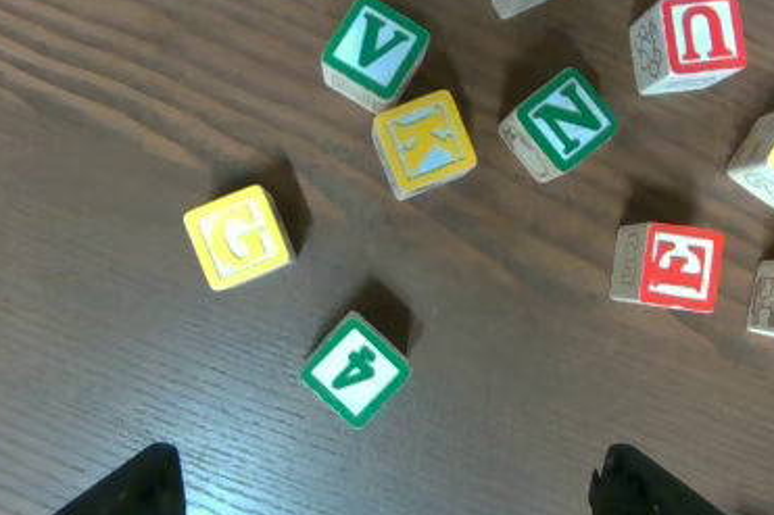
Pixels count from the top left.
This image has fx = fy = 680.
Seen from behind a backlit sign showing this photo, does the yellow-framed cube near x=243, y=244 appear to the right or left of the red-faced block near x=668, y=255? Right.
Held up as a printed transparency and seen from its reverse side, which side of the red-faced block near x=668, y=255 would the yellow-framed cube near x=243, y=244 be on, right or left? Right.
